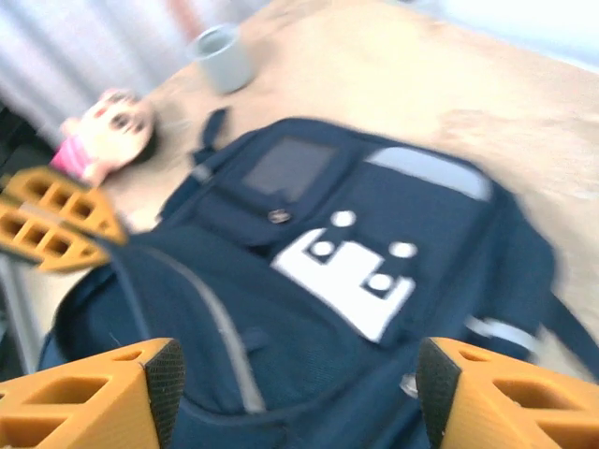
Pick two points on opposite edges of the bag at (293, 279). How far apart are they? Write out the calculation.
Physical size ~ 37.8 cm
Edge pixels: (83, 279), (551, 279)
Size in pixels = 551 - 83 = 468 px
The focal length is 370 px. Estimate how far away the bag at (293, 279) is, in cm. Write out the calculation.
Depth = focal length * physical size / size in pixels = 370 * 37.8 / 468 = 29.9 cm
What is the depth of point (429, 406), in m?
0.088
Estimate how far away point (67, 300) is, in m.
0.311
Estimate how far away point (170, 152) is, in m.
0.567
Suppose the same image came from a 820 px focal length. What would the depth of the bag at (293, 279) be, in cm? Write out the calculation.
Depth = focal length * physical size / size in pixels = 820 * 37.8 / 468 = 66.2 cm
